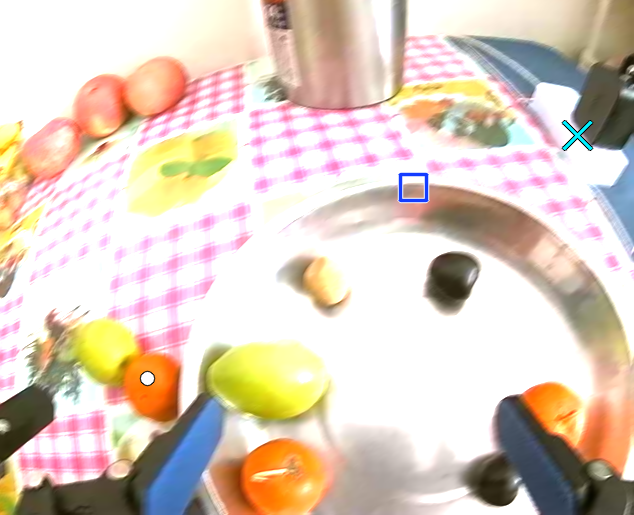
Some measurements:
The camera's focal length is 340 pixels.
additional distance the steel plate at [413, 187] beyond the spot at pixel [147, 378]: 1.5 inches
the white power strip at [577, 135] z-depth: 8.3 inches
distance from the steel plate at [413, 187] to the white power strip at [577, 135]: 6.8 inches
